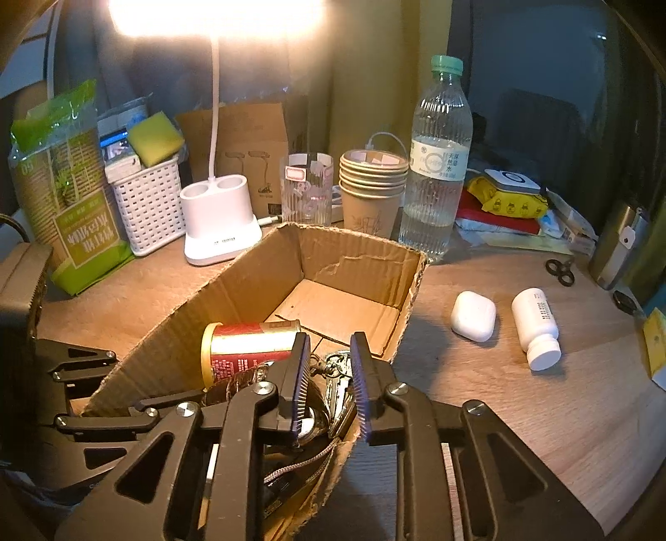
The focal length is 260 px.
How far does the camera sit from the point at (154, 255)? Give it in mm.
294 mm
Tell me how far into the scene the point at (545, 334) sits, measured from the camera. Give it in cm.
16.1 cm
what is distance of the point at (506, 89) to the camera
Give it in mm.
345 mm
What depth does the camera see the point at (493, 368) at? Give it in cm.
18.1 cm
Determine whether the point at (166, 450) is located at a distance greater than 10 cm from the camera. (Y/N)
N
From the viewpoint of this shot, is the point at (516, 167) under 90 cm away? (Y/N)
Y
